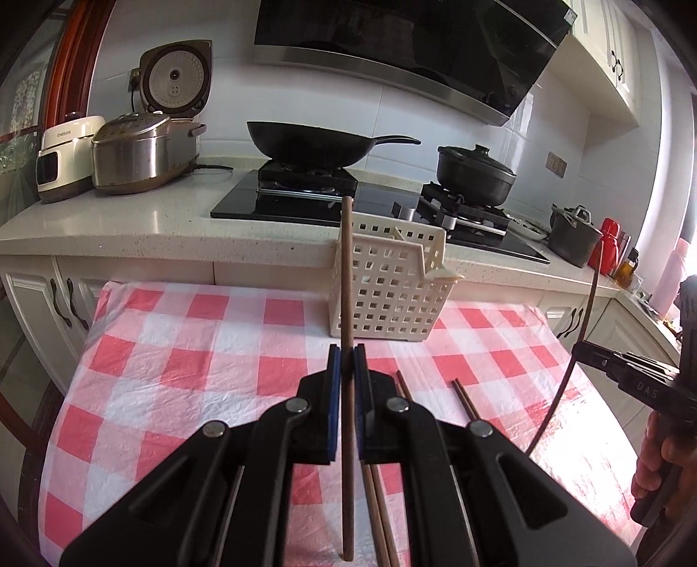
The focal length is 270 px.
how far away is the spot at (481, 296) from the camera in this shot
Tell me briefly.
Estimated at 50.1 centimeters.
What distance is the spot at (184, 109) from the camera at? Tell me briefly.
Roughly 58.0 centimeters.
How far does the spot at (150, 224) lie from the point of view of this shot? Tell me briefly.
Somewhere near 32.9 centimeters.
